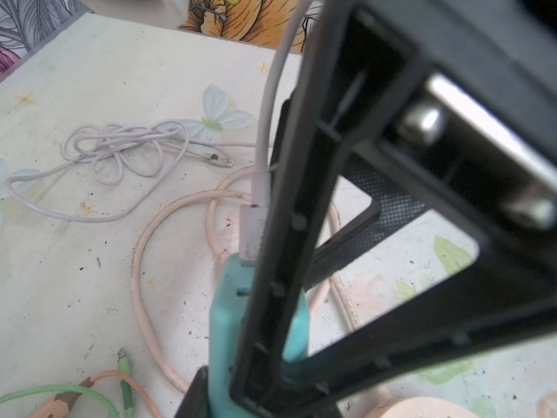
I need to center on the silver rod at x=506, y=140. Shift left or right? right
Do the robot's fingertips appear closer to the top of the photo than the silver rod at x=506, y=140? no
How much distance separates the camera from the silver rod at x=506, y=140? about 1.6 in
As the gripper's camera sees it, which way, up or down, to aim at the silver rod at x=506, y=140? up
